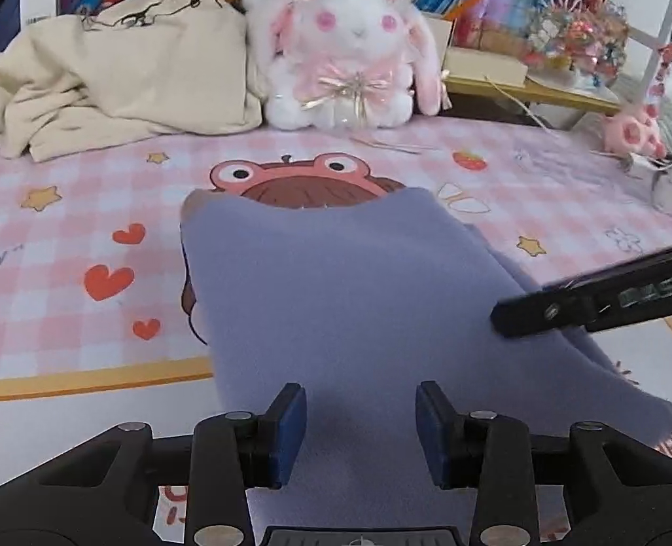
The z-distance from the camera to the surface at [479, 122] is 56.9 centimeters.
The z-distance from the camera to the surface at [18, 352] is 23.4 centimeters.
The z-distance from the camera to the surface at [91, 65] is 39.1 centimeters.
The z-distance from the camera to the surface at [6, 218] is 31.6 centimeters.
The z-distance from the camera to the surface at [46, 353] is 23.7 centimeters.
